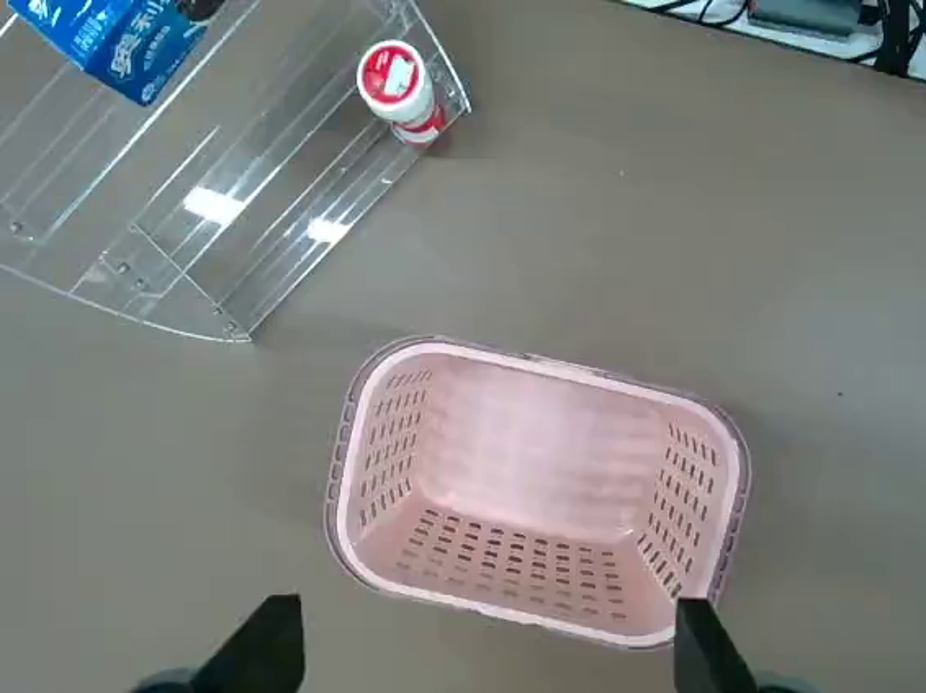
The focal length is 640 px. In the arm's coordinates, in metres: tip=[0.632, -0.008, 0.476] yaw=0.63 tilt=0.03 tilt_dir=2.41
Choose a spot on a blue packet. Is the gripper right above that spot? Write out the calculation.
Blue packet: pixel (115, 35)
Where the gripper would land: (529, 408)
Error right in the image ≈ -0.230 m
Error up in the image ≈ 0.240 m
Image right, in the arm's axes = (cos(yaw), sin(yaw)) = (cos(0.63), sin(0.63)) = (0.808, 0.589)
Image up, in the arm's axes = (-sin(yaw), cos(yaw)) = (-0.589, 0.808)
Move = error right * image right + error up * image up = -0.230 * (0.808, 0.589) + 0.240 * (-0.589, 0.808) = (-0.327, 0.058) m
Goal = tip + move = (0.632, -0.008) + (-0.327, 0.058) = (0.305, 0.050) m
Distance to move = sqrt((-0.327)^2 + 0.058^2) = 0.332 m
Lined up (within 0.02 m)? 0.332 >= 0.02, so no
